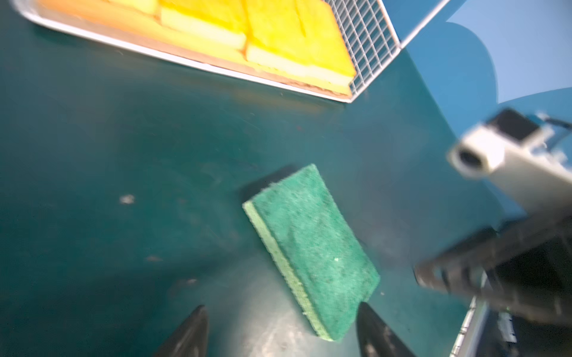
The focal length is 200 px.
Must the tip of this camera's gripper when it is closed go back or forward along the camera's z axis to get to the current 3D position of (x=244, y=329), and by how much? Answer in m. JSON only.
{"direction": "forward", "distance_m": 0.034}

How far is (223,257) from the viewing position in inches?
5.38

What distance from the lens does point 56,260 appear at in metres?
0.10

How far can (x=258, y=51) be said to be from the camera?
176mm

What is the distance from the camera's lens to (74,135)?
4.66 inches

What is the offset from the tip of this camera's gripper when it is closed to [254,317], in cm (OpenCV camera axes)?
(-1.9, 3.1, 3.9)

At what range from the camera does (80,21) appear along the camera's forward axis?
133 millimetres

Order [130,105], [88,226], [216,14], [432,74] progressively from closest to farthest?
1. [88,226]
2. [130,105]
3. [216,14]
4. [432,74]

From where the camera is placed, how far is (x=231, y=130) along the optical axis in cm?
17.1

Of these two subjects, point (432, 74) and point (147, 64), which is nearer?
point (147, 64)

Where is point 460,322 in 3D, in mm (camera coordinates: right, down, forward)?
(215, 152, 240)

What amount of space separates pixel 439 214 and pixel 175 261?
34.5 centimetres

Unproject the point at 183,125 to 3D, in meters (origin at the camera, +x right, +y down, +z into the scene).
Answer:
(-0.076, -0.044, 0.152)

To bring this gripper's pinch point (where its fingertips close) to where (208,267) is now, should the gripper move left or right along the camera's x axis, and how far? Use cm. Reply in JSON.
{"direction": "left", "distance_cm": 4.8}

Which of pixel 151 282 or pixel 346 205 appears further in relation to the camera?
pixel 346 205

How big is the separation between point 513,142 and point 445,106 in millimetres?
388

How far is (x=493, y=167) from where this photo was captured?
16.1cm

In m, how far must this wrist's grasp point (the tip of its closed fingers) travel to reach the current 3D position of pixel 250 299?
0.05

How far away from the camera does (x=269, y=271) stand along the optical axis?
14.9 centimetres

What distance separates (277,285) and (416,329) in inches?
6.48

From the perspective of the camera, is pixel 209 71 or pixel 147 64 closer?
pixel 147 64

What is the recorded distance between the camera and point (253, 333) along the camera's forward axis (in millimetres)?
131

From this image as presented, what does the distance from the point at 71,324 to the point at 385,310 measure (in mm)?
227

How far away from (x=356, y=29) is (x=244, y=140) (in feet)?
0.76

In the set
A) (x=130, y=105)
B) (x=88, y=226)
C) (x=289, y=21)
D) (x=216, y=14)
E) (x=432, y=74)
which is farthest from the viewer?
(x=432, y=74)

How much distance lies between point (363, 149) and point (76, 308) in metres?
0.28

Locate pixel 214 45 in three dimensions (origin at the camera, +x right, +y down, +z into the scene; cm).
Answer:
(-5.8, -11.2, 16.8)
